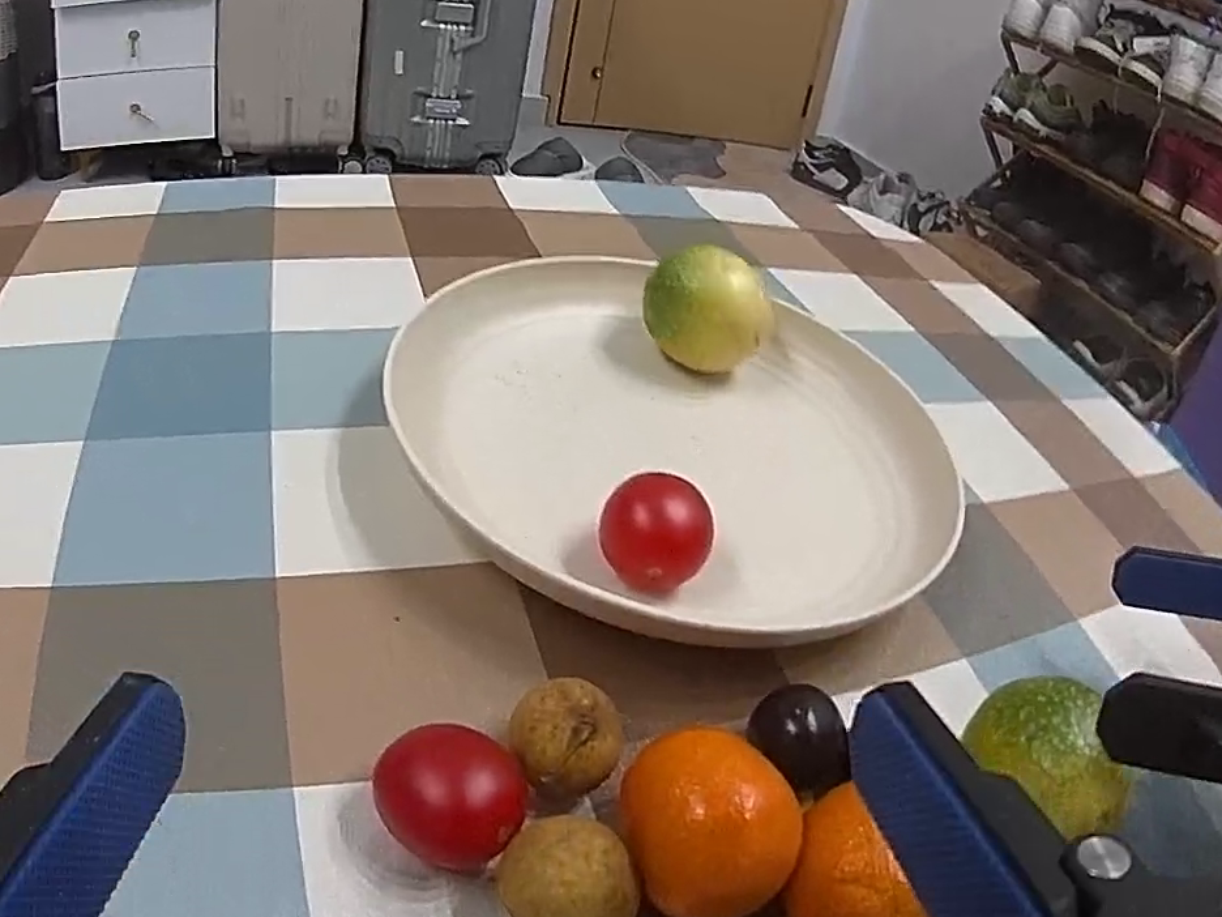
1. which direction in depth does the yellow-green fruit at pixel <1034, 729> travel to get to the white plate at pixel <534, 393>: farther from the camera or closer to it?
Farther
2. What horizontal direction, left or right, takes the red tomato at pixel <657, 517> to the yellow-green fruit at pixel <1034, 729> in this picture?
Right
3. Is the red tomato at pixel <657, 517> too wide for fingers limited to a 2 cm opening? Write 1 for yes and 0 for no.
1
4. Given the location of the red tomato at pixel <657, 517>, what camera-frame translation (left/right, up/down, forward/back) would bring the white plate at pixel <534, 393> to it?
3.3 cm right, 4.2 cm down, 8.9 cm back
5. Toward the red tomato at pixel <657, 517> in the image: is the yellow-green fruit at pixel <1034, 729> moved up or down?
Up
